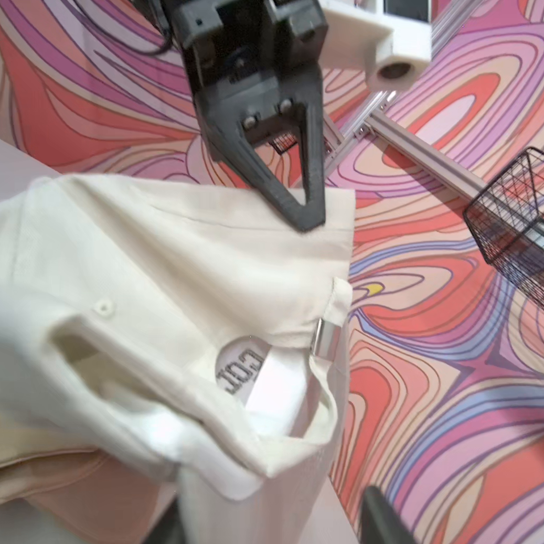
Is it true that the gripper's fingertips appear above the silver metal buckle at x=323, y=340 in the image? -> no
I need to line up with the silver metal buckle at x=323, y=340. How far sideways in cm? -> right by 2.1
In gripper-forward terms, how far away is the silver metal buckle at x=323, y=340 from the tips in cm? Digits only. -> 10.7
